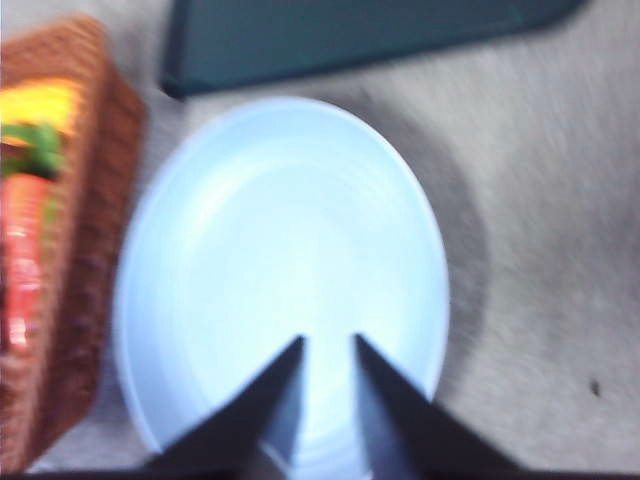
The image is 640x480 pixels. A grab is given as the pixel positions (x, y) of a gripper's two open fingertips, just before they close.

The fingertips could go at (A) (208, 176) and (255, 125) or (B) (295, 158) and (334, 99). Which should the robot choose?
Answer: B

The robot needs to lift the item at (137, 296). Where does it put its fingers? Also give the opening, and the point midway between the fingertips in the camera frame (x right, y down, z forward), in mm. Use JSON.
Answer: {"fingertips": [[201, 127], [240, 193]], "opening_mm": 58, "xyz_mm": [-64, -47, 269]}

